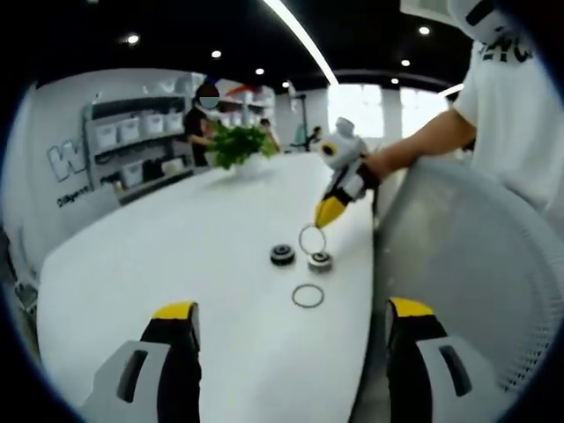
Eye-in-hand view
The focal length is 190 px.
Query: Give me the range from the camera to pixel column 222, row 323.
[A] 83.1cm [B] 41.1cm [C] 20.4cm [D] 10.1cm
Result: C
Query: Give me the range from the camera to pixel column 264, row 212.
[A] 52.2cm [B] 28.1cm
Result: A
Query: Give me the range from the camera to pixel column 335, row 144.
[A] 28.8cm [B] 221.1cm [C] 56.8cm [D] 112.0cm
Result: A
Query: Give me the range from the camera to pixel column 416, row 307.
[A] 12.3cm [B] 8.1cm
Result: B
